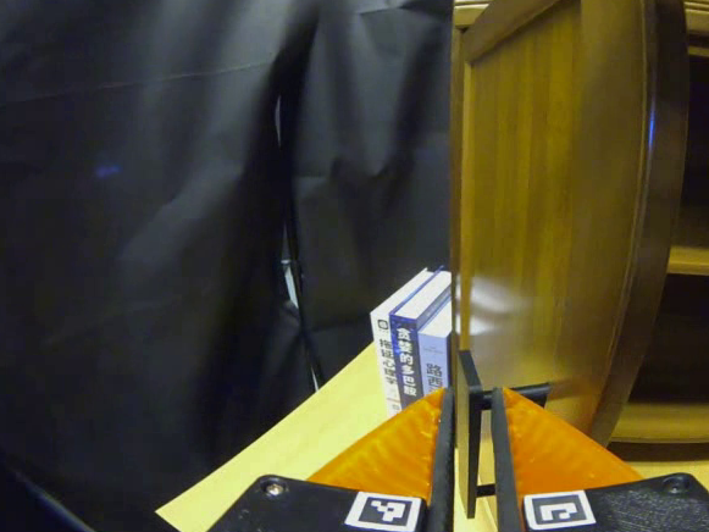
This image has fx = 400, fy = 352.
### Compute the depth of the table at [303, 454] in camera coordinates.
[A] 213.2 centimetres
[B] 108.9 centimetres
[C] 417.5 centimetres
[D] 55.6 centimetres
[D] 55.6 centimetres

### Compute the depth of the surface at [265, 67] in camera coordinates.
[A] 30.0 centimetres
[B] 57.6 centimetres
[B] 57.6 centimetres

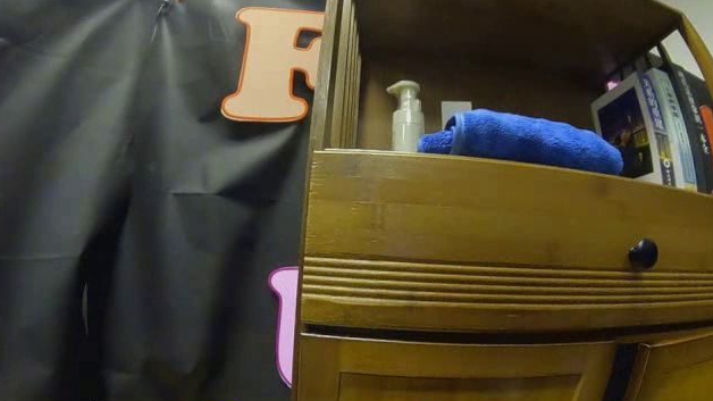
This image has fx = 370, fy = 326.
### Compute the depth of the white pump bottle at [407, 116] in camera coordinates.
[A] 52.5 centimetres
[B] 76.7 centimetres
[A] 52.5 centimetres

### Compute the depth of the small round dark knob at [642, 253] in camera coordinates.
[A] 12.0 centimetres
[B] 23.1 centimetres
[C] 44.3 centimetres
[B] 23.1 centimetres

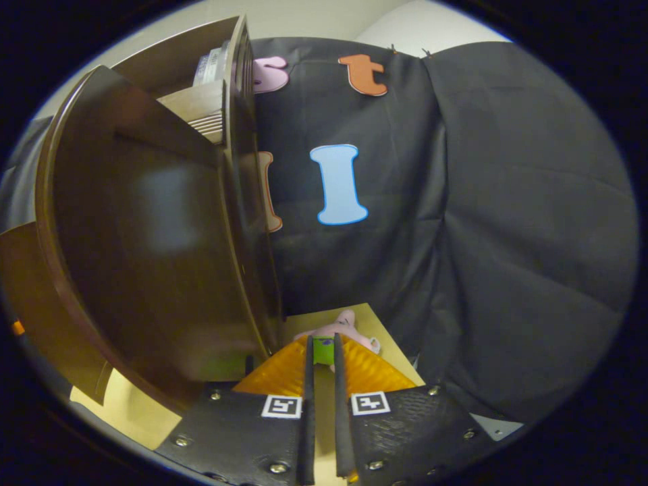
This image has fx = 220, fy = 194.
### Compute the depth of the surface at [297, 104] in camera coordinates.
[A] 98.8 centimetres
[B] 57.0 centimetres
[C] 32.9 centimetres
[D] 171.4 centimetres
[B] 57.0 centimetres

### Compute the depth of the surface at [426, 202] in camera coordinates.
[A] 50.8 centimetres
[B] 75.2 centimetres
[B] 75.2 centimetres

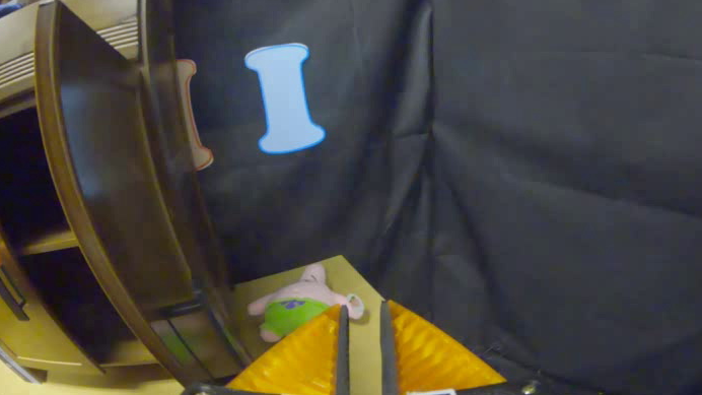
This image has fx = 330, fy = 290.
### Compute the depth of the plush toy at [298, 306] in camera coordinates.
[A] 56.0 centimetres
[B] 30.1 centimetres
[A] 56.0 centimetres

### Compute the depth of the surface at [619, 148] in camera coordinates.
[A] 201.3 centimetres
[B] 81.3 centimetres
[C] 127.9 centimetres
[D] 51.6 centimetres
[D] 51.6 centimetres

